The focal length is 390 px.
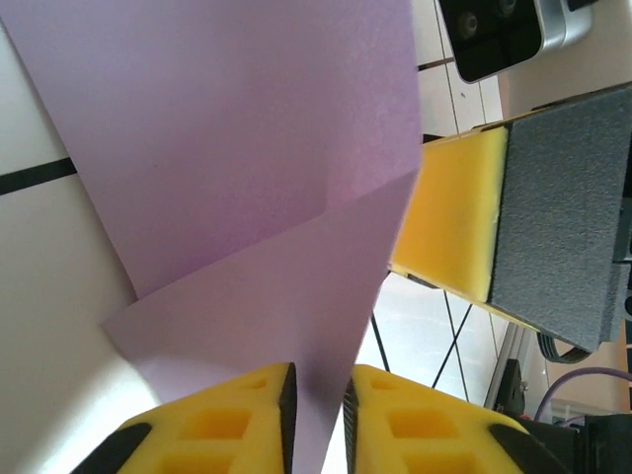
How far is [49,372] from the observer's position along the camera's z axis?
0.088 meters

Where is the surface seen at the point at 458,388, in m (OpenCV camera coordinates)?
(0.114, 0.118, 0.306)

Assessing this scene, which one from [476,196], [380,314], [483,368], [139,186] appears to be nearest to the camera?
[476,196]

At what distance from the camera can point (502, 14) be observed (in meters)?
0.131

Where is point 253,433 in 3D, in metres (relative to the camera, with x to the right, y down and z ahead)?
(-0.010, 0.031, 0.061)

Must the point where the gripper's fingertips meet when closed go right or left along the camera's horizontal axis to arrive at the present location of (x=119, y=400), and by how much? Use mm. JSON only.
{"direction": "left", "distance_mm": 52}

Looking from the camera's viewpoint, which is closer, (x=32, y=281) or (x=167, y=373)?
(x=32, y=281)

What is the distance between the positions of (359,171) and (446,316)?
9.39 inches

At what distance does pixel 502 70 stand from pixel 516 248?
0.093m

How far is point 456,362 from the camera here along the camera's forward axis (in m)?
0.307

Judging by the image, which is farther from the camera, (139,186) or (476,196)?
(139,186)

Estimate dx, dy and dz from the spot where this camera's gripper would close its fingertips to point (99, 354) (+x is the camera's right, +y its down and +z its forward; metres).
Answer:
(-0.055, -0.005, 0.003)

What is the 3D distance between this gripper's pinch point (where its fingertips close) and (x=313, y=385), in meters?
0.003

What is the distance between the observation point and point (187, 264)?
0.359 feet

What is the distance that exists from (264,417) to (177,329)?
0.167 ft

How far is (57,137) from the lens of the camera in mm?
92

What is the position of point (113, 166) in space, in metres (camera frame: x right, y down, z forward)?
(-0.052, -0.019, 0.100)

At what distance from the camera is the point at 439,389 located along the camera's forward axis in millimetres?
276

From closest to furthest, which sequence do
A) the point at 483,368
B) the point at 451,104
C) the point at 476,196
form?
the point at 476,196
the point at 451,104
the point at 483,368

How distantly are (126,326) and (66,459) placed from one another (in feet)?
0.105

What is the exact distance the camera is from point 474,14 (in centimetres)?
14.0

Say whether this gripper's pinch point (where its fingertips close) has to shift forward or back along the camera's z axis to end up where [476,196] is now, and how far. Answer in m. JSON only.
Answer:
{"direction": "back", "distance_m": 0.018}

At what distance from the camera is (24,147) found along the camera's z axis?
3.40 inches

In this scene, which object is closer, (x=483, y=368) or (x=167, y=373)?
(x=167, y=373)

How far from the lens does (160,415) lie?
67 mm

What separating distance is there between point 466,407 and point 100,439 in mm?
87

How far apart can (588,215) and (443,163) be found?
0.110 feet
